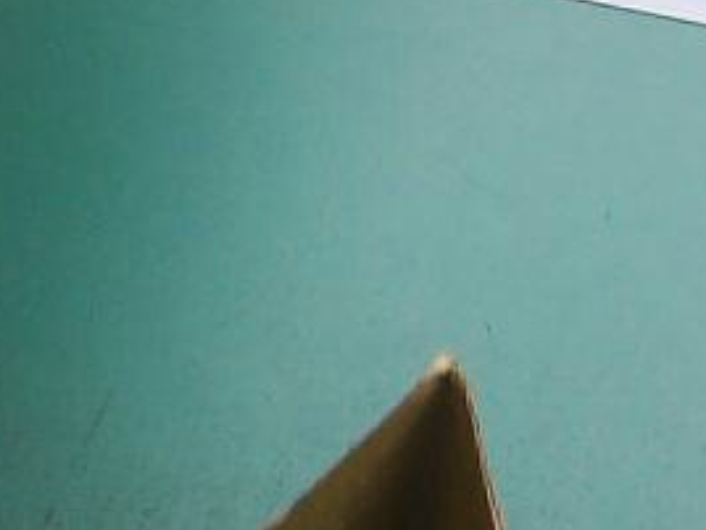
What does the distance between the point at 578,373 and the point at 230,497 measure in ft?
0.52

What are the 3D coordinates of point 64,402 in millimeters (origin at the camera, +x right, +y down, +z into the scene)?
(-118, 56, 537)

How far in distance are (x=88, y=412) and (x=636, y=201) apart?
0.27 meters

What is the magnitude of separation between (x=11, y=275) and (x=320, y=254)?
133mm

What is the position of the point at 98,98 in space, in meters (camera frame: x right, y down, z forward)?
(-0.121, -0.079, 0.635)

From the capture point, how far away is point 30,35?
0.66 metres

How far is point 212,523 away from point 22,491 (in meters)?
0.07

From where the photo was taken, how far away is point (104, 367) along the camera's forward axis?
0.55 m

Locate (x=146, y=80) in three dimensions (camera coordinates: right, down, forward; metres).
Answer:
(-0.100, -0.089, 0.644)

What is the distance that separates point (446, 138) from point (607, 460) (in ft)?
0.60

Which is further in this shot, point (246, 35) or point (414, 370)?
point (246, 35)

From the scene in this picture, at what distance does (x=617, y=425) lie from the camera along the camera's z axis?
1.785 ft

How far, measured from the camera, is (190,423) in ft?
1.75

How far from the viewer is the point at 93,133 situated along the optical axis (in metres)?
0.62

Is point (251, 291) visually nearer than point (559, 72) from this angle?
Yes

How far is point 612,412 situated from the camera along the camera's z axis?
54.8 centimetres

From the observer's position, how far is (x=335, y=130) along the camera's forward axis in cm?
63.2

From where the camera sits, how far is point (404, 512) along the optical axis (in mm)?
442

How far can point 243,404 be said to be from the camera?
54.1 centimetres

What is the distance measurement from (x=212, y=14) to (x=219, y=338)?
0.638 ft
